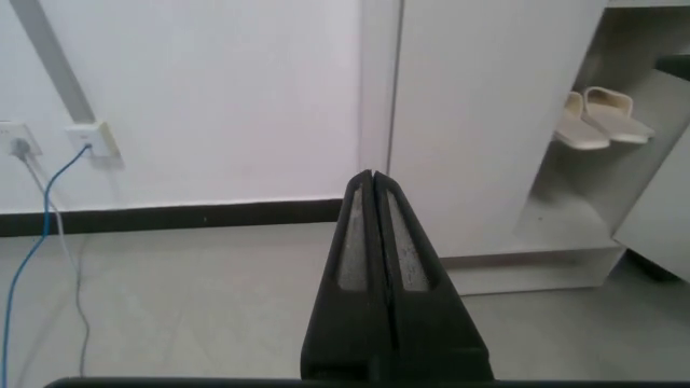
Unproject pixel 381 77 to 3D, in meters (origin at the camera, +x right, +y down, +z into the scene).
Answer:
(0.046, -0.137, 0.405)

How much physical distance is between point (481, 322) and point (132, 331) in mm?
630

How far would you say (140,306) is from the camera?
65.4 centimetres

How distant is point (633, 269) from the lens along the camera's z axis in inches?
28.55

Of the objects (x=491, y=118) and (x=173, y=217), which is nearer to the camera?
(x=491, y=118)

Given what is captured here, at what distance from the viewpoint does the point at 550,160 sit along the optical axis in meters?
0.764

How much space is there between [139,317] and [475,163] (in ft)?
2.087

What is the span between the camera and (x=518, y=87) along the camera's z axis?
41.1 centimetres

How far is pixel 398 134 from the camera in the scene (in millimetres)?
434

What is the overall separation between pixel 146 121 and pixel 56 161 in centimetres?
20.8

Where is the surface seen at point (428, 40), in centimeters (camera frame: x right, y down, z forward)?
(9.2, -16.4, 36.8)

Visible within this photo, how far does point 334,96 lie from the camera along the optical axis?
64.1 centimetres

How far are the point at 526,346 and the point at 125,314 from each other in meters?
0.728

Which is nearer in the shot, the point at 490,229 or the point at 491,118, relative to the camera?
the point at 491,118

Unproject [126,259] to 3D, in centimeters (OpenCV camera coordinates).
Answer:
(-44.7, 13.3, 73.0)

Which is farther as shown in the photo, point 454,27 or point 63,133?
point 63,133

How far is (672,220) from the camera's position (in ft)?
1.700

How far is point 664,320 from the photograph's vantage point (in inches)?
25.52

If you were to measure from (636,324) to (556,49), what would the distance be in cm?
57.2

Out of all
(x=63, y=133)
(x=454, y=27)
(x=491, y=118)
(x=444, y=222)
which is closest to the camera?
(x=454, y=27)

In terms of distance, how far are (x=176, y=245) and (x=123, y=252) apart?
0.107 meters

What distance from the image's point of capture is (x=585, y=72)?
648 millimetres

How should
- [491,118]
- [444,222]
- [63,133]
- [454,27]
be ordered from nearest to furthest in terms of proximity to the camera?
[454,27]
[491,118]
[444,222]
[63,133]
